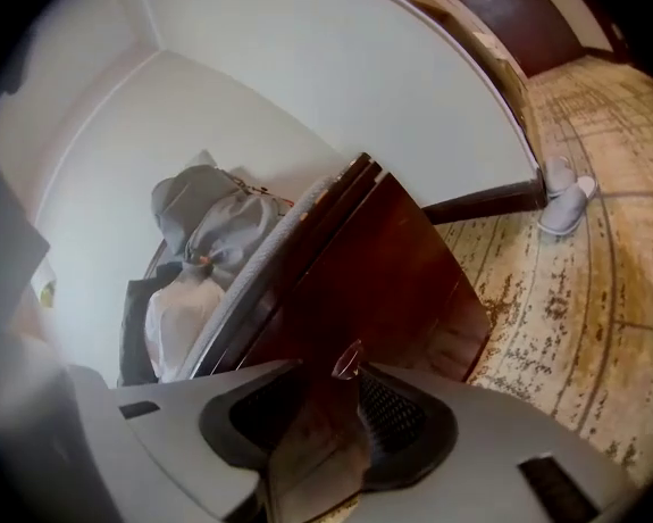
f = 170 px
Operator: From this vantage point, how far off is point (x=259, y=154)?
Robot: In this image, the depth of point (x=259, y=154) is roughly 693 mm.
Operator: From this vantage point, how far off is point (x=417, y=173)?
Robot: Looking through the camera, point (x=417, y=173) is about 610 mm away.
Operator: Please tell me the depth of point (x=413, y=157) as seen from the camera.
Robot: Point (x=413, y=157) appears at a camera distance of 558 mm.
Operator: Is it more than 350 mm from the camera to point (x=408, y=270)?
Robot: no
